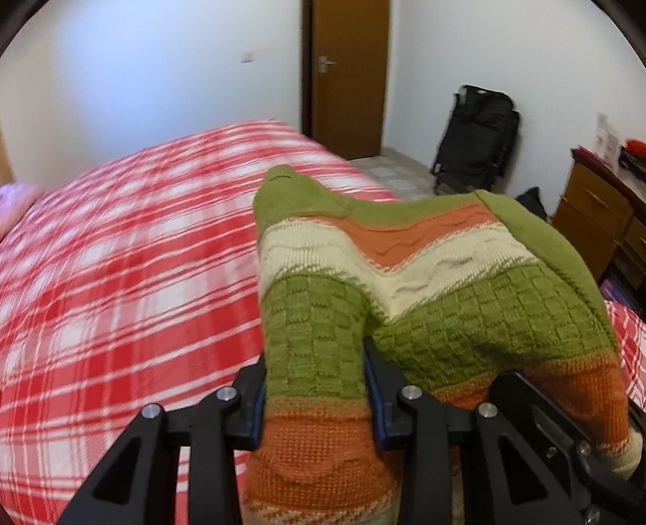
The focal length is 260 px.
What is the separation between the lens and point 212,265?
30.9cm

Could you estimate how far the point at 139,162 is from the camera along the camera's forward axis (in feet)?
2.485

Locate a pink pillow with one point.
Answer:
(10,209)

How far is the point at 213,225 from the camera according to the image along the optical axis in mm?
379

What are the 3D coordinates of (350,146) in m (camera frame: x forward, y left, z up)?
(2.349, -0.268, 1.139)

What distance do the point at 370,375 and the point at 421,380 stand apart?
1.31 inches

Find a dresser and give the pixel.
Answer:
(598, 225)

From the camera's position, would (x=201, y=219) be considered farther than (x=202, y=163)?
No

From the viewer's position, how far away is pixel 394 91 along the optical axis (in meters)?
2.135

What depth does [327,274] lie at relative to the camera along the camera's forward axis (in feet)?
0.358

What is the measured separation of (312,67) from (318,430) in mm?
2349

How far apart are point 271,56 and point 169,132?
102.6 cm

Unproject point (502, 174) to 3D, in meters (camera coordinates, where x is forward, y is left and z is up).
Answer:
(1.347, -1.182, 0.603)

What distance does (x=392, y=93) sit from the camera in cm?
215.2

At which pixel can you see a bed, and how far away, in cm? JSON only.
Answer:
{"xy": [114, 285], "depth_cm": 27.6}

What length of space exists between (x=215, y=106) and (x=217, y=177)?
66.33 inches

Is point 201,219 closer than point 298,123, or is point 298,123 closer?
point 201,219

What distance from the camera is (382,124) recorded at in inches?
93.14

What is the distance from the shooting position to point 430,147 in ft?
6.646

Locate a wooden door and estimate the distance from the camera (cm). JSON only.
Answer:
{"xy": [346, 69], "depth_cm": 181.0}
